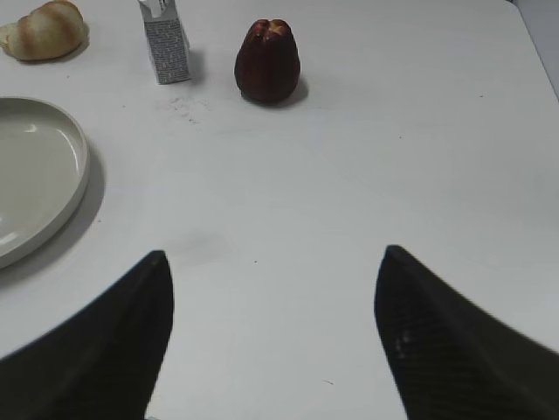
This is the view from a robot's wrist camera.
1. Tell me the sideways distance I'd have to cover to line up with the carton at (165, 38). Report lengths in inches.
left 4.7
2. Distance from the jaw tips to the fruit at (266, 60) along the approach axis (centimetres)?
38.8
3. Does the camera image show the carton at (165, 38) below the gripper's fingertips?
no
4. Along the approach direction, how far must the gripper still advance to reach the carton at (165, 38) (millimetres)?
426
